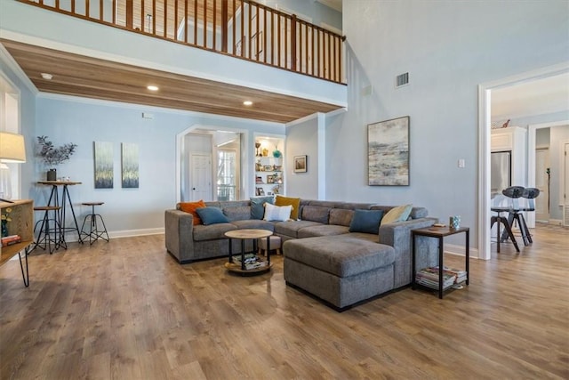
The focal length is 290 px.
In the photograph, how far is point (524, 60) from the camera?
353 centimetres

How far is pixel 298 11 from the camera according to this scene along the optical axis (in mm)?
6742

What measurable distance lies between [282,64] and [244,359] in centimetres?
666

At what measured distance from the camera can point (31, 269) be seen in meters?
3.54

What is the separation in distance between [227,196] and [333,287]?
6765 millimetres

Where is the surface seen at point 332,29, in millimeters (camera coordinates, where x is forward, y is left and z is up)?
(7277, -1234, 4076)

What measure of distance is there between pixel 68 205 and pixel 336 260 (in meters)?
5.19

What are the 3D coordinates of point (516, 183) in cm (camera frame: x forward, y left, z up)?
(620, -503, 14)

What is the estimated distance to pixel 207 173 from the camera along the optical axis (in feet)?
28.2

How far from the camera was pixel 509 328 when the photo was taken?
209 centimetres

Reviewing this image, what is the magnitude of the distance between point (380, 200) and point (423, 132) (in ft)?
4.57

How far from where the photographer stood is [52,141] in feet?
16.5

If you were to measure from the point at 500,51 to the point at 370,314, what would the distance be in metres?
3.78

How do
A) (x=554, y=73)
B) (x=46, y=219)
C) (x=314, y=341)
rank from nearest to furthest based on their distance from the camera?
(x=314, y=341), (x=554, y=73), (x=46, y=219)

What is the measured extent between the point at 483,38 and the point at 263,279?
4.26 m

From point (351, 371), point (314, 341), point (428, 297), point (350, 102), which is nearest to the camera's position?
point (351, 371)

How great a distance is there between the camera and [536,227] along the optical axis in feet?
21.8

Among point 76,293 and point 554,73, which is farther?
point 554,73

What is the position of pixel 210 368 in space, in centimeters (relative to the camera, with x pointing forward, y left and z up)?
(167, 43, -104)

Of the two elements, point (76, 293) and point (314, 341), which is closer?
point (314, 341)

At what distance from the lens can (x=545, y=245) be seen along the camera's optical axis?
15.5 ft

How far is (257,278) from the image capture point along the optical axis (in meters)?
3.22

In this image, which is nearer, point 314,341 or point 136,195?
point 314,341
